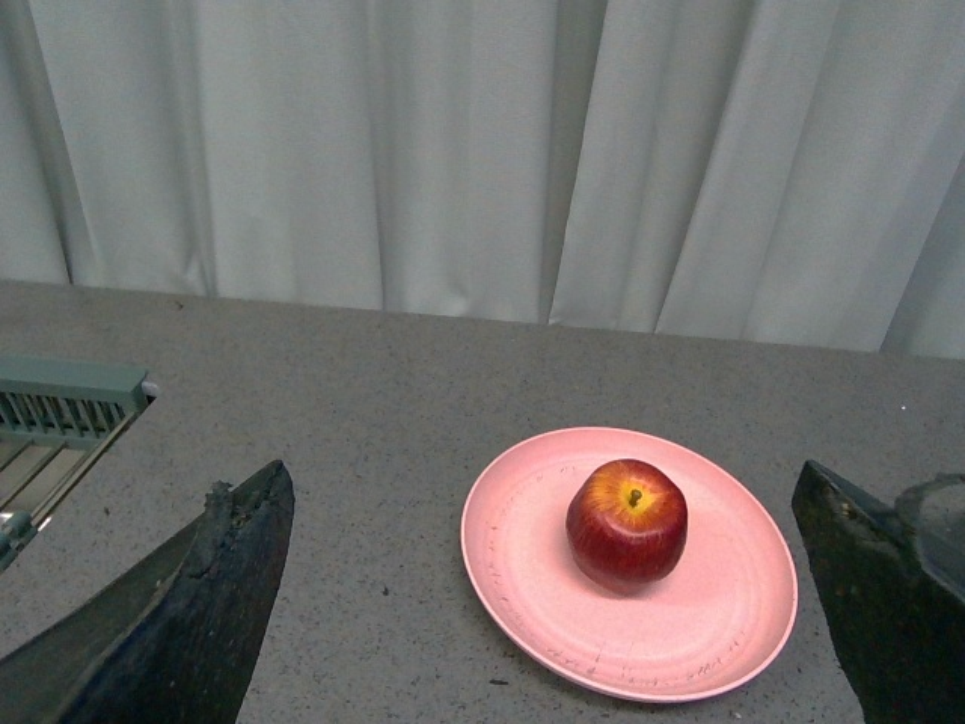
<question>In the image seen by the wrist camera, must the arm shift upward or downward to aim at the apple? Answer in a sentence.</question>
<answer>Camera frame says down.</answer>
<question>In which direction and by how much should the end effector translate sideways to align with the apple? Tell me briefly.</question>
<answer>3.2in right to line up with the apple.</answer>
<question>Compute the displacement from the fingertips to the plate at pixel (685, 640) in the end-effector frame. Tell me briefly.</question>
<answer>4.7in right, 10.7in down and 6.5in forward, gripper frame.</answer>
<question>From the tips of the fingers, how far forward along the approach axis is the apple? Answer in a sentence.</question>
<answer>That'd be 8.0in.</answer>
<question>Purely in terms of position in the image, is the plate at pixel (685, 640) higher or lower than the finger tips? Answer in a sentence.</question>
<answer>The plate at pixel (685, 640) is lower in the image.</answer>
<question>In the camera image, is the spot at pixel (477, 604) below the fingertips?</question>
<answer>Yes.</answer>
